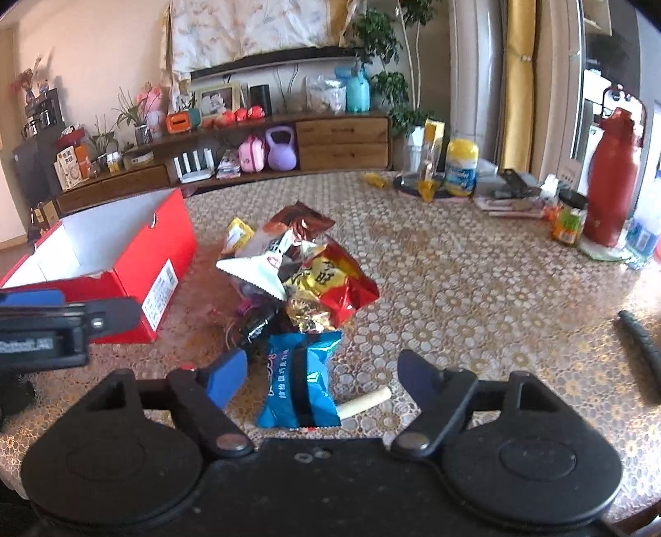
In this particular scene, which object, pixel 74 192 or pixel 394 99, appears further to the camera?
pixel 74 192

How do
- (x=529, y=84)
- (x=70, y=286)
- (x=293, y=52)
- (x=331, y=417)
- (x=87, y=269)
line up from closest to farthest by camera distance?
(x=331, y=417) < (x=70, y=286) < (x=87, y=269) < (x=529, y=84) < (x=293, y=52)

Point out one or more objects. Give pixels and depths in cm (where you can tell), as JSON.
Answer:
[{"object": "red flask", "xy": [612, 174]}, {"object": "pale stick", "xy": [364, 403], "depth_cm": 23.5}, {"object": "yellow-capped tub", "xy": [461, 169], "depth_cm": 51.6}, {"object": "white packet", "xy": [256, 273], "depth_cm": 28.4}, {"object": "black remote", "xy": [640, 343]}, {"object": "blue packet", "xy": [302, 380], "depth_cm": 22.3}]

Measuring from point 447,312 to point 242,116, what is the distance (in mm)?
1774

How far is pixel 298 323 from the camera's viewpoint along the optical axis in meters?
0.281

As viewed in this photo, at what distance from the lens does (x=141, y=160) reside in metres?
1.662

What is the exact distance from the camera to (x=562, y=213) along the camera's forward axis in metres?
0.390

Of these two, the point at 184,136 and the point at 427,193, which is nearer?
the point at 427,193

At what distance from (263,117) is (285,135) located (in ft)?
0.744

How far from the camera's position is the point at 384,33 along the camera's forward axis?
122.8 centimetres

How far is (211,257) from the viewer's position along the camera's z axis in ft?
1.455

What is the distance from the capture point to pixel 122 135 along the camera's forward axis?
1.777 meters

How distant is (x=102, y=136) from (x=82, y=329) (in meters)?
2.577

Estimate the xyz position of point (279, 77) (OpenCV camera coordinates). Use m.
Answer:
(-0.281, -1.305, 1.643)

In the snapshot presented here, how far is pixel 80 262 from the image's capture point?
0.464m

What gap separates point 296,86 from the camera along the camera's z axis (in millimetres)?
1688

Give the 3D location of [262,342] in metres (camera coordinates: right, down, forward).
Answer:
(-0.057, 0.056, 0.280)

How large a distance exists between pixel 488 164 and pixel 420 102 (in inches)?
52.20
